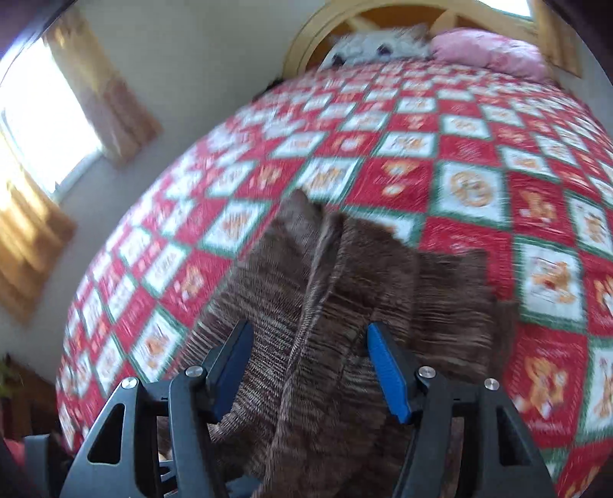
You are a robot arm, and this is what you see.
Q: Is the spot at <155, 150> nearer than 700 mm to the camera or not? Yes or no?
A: No.
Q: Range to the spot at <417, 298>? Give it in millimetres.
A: 152 mm.
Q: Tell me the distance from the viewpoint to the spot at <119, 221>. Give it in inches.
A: 44.6 in.
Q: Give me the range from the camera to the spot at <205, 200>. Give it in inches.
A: 16.5 in.
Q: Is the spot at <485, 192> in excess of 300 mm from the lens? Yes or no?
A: No.
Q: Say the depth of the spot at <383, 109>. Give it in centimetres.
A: 41.2 cm.
